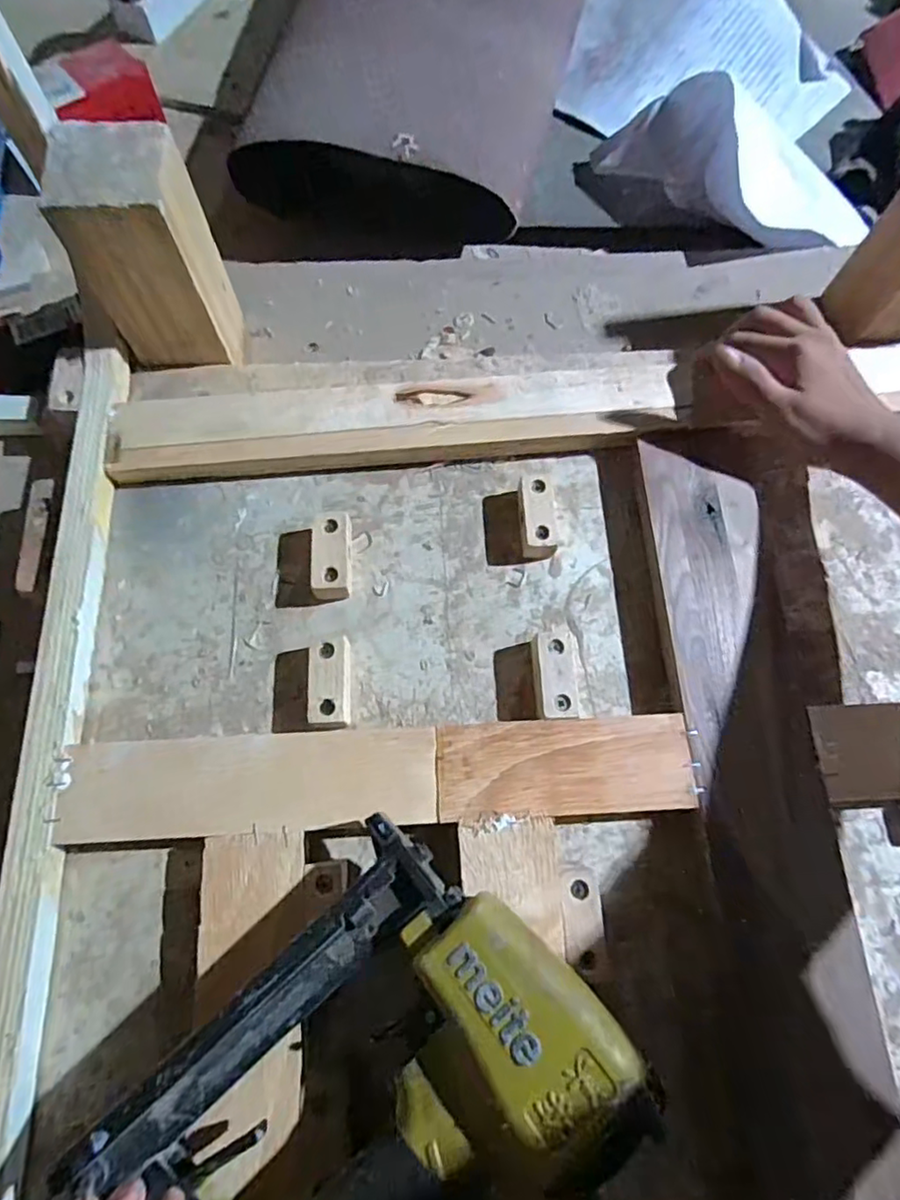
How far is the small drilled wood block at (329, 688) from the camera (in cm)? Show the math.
Edge pixels: (329, 640), (329, 728)
Actual size: about 5.1 cm
Size in pixels = 728 - 640 = 88 px
Focal length: about 600 px
Distance = focal length * actual size / size in pixels = 600 * 5.1 / 88 = 34.8 cm
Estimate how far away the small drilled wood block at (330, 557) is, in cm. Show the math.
Edge pixels: (330, 515), (329, 601)
Actual size: about 5.4 cm
Size in pixels = sqrt((330 - 329)^2 + (601 - 515)^2) = 86 px
Distance = focal length * actual size / size in pixels = 600 * 5.4 / 86 = 37.7 cm
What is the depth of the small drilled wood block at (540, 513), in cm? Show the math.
Edge pixels: (535, 476), (541, 560)
Actual size: about 5.4 cm
Size in pixels = sqrt((541 - 535)^2 + (560 - 476)^2) = 84 px
Distance = focal length * actual size / size in pixels = 600 * 5.4 / 84 = 38.6 cm
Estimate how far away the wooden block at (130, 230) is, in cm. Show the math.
Edge pixels: (88, 124), (183, 367)
Actual size: about 16.9 cm
Size in pixels = sqrt((183 - 88)^2 + (367 - 124)^2) = 261 px
Distance = focal length * actual size / size in pixels = 600 * 16.9 / 261 = 38.9 cm
